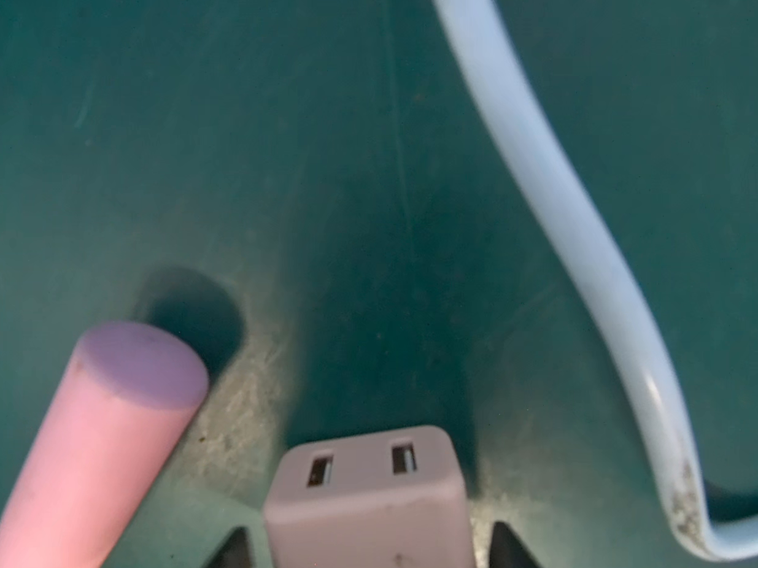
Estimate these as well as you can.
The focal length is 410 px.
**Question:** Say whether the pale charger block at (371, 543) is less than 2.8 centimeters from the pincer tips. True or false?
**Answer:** True

